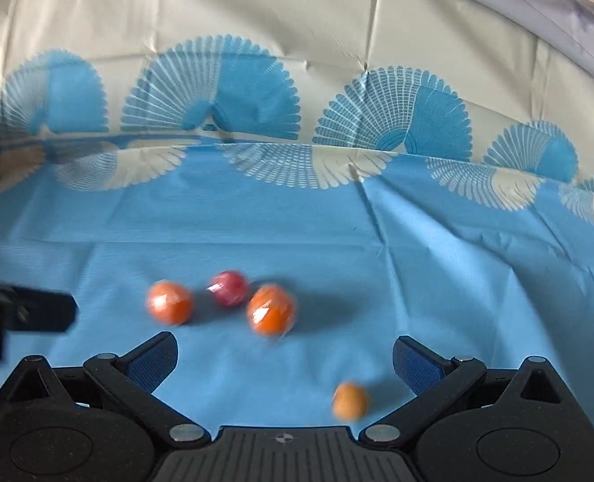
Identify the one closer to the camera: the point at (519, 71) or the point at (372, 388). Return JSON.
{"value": "point at (372, 388)"}
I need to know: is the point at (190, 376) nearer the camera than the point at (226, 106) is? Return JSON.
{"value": true}
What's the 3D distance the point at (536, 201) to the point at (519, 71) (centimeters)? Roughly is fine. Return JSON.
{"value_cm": 23}
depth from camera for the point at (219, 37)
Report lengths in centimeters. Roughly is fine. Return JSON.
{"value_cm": 40}
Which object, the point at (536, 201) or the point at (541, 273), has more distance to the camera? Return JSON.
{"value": "point at (536, 201)"}
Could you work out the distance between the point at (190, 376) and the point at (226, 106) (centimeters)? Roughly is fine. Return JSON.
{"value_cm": 38}
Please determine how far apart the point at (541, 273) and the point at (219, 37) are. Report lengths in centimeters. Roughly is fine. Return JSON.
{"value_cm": 53}
